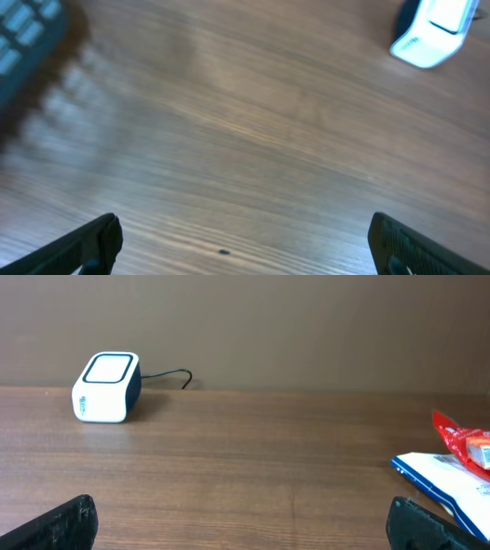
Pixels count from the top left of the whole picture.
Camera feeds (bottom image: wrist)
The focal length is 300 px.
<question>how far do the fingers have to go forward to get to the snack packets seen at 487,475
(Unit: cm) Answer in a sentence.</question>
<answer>Projected onto the approach axis, the distance from the fingertips to the snack packets seen at 487,475 comes to 18.5 cm.</answer>
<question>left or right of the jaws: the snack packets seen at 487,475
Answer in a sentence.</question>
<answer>From the hand's current position, the snack packets seen at 487,475 is to the right.</answer>
